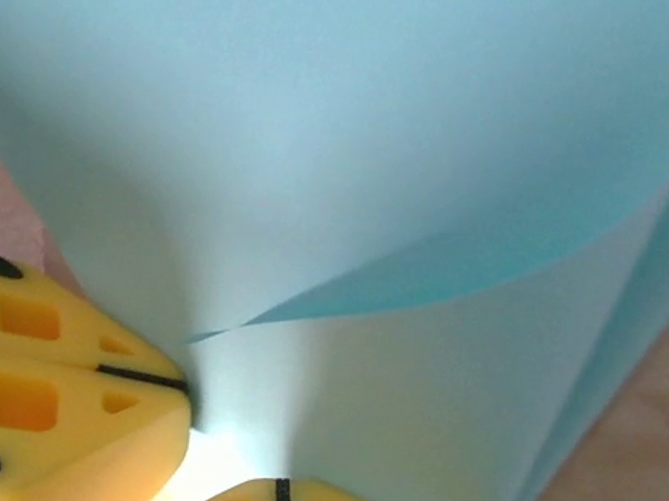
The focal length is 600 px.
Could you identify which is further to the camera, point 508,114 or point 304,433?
point 304,433

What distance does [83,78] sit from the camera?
0.090 meters

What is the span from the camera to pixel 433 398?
7.5 cm

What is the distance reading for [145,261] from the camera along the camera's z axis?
96 millimetres

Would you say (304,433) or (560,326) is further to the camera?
(304,433)

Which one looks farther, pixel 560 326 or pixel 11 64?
pixel 11 64

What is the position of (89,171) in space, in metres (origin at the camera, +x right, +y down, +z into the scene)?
(-0.041, -0.013, 0.097)

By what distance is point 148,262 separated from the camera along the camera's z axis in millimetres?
96

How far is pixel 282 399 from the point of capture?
90mm

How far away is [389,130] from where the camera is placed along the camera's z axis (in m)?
0.067

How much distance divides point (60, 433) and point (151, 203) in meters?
0.036

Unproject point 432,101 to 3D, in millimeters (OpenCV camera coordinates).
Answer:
(10, -15, 63)

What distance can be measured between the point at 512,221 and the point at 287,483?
0.050 meters

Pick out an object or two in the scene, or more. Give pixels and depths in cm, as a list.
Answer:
- sheet [328,113]: 7.0 cm

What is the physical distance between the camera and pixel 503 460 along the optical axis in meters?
0.074

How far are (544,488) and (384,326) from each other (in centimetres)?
2.7

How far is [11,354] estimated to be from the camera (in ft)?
0.273

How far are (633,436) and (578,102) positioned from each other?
35 mm
